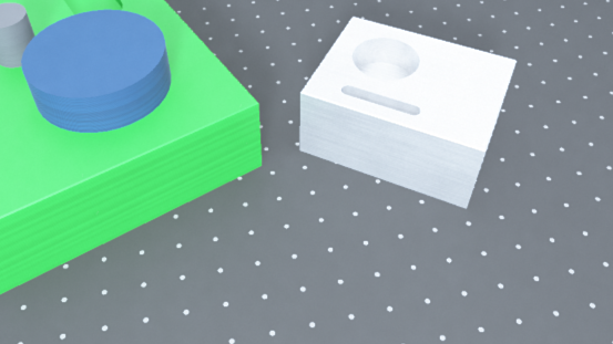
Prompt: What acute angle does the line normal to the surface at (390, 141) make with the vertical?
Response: About 90°.

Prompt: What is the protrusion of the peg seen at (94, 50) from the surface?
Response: About 1.7 centimeters.

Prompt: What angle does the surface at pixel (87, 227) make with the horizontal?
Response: About 90°.

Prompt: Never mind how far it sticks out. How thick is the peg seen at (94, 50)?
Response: About 5.1 centimeters.

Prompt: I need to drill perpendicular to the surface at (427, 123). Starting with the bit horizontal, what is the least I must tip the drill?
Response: About 90°.

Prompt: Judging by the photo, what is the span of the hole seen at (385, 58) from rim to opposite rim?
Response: About 2.8 centimeters.

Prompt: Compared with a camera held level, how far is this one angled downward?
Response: About 50°.

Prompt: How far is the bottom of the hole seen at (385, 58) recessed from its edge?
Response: About 1.4 centimeters.

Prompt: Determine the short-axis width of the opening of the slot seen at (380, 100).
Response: About 0.6 centimeters.

